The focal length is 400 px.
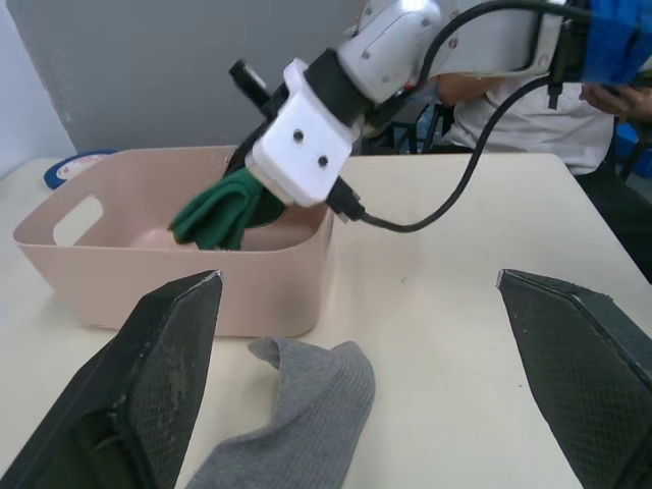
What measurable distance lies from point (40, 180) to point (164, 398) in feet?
2.276

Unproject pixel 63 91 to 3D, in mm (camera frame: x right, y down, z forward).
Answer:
(-458, -264, 694)

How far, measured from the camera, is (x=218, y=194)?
25.7 cm

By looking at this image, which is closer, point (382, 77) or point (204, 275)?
point (204, 275)

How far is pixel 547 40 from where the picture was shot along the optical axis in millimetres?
216

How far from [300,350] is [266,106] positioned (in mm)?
146

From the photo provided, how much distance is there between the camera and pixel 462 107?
3.165 feet

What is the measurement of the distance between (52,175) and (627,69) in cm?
69.1

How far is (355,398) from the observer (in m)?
0.254

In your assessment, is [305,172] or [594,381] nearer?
[594,381]

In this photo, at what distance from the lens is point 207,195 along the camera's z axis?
0.264 meters

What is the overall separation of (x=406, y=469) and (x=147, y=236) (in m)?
0.330

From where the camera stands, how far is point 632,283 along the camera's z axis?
33.0cm

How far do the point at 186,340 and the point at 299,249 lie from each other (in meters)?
0.161

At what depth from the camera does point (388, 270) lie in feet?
1.190

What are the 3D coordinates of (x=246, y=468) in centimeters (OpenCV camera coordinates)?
(-4.5, 12.6, 22.3)

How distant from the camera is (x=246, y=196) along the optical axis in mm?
256

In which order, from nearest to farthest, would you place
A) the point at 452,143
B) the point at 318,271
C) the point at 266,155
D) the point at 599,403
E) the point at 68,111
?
the point at 599,403
the point at 266,155
the point at 318,271
the point at 68,111
the point at 452,143

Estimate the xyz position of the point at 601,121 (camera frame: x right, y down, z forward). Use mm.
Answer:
(635, -279, 918)

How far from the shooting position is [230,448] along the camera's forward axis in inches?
9.25

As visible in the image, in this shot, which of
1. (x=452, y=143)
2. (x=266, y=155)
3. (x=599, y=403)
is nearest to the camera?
(x=599, y=403)

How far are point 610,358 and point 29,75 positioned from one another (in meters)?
0.834

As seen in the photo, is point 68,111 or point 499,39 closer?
point 499,39
